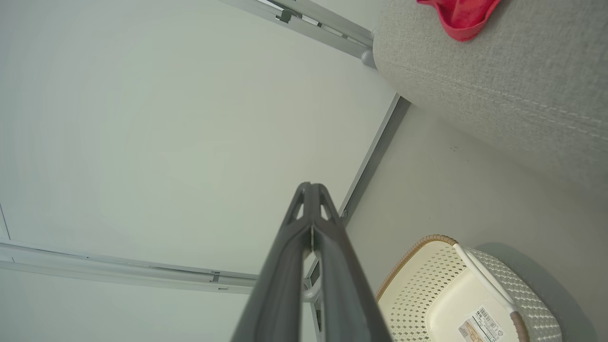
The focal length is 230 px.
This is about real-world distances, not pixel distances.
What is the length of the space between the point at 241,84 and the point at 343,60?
308 millimetres

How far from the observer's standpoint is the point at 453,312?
0.477 m

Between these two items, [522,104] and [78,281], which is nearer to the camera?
[522,104]

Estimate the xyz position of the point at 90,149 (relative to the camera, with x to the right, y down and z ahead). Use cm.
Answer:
(-65.9, -6.5, 69.6)

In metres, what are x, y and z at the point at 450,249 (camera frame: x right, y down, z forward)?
(0.272, 0.148, 0.428)

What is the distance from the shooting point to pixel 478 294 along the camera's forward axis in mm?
440

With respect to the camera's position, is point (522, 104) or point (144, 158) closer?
point (522, 104)

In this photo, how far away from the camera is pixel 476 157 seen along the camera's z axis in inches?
20.62

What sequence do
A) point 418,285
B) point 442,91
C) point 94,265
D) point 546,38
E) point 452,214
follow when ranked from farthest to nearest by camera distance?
point 94,265 > point 452,214 > point 418,285 > point 442,91 > point 546,38

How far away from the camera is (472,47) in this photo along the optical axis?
19.8 cm

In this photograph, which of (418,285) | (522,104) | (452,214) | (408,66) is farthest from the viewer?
(452,214)

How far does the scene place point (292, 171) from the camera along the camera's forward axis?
2.713ft

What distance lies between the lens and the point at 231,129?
73.0 centimetres

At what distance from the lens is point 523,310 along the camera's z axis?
276 millimetres

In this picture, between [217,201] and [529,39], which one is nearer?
[529,39]

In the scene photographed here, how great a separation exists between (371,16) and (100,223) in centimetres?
112.6

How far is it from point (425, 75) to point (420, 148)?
0.473 metres

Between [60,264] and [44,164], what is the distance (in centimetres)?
38.0

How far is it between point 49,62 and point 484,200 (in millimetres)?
1121

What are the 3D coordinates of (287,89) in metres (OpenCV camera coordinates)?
(-0.050, -0.242, 0.698)

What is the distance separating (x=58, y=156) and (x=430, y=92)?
3.306 ft

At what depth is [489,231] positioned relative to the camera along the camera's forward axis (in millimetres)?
463

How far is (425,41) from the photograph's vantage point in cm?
26.0
